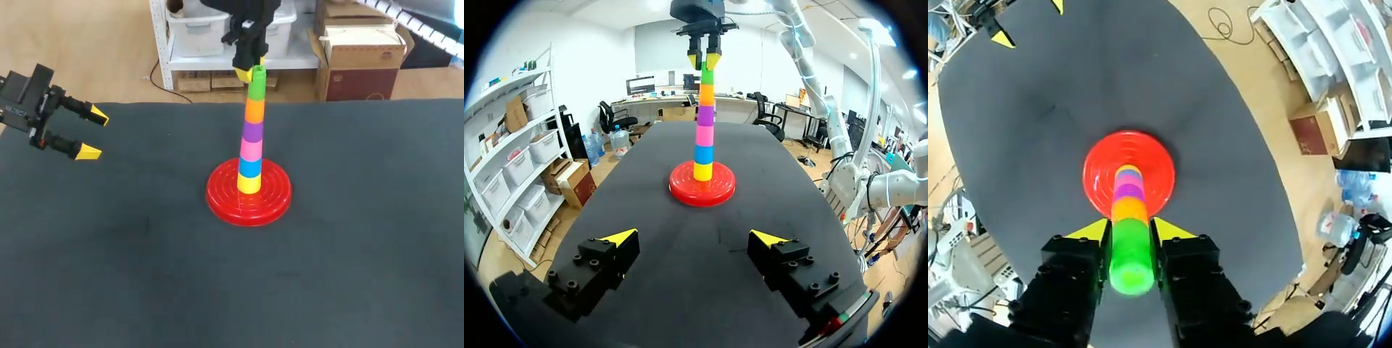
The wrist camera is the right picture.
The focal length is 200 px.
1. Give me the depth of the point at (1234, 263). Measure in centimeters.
about 43.5 centimeters
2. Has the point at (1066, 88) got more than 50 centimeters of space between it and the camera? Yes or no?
no
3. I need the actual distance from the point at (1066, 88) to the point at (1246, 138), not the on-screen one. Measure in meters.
about 0.387 meters
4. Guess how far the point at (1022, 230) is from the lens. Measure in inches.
about 14.2 inches
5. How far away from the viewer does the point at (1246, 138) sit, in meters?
about 0.398 meters
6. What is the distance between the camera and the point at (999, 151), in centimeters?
about 33.3 centimeters
